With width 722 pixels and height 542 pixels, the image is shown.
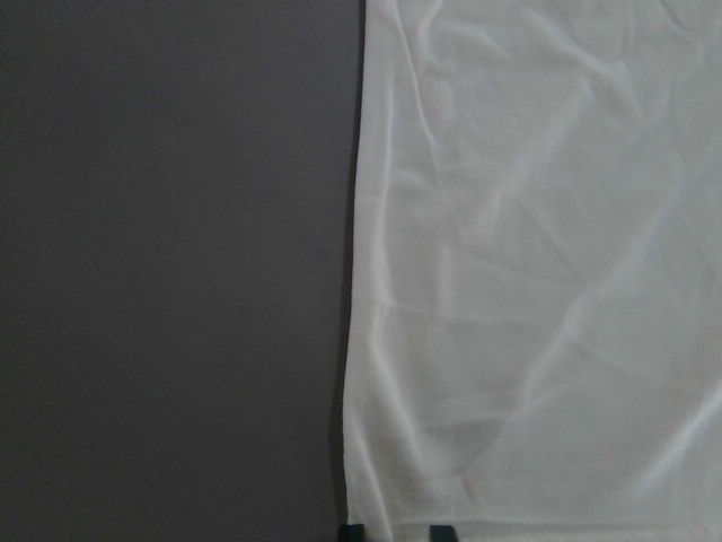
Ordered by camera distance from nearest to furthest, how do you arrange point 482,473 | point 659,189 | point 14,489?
point 14,489 → point 482,473 → point 659,189

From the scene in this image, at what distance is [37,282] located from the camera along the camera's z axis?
5.63 inches

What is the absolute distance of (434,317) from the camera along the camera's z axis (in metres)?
0.167

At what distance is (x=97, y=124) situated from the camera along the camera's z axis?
0.149 meters

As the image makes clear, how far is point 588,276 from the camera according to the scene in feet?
0.592

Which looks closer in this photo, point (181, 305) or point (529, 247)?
point (181, 305)

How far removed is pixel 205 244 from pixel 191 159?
2.5 cm

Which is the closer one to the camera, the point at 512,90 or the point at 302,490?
the point at 302,490

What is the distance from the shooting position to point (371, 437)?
160 millimetres

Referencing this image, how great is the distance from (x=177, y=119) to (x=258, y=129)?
23 millimetres

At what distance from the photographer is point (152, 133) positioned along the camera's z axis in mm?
152

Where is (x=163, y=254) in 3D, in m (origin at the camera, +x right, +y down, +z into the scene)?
(-0.057, -0.006, 0.151)

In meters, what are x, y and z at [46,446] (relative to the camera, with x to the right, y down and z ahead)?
(-0.085, 0.046, 0.141)

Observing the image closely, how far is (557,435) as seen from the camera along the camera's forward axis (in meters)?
0.173

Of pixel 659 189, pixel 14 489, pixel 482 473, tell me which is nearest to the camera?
pixel 14 489

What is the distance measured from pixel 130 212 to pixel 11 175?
0.032m

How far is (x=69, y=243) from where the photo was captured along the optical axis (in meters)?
0.145

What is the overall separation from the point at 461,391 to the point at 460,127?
8.6 cm

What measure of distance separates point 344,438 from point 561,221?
102 millimetres

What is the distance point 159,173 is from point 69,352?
56 mm

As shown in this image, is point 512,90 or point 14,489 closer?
point 14,489

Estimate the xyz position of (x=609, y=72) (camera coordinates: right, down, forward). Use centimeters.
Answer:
(8.9, -7.2, 18.7)

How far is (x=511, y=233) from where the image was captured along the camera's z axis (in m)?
0.175
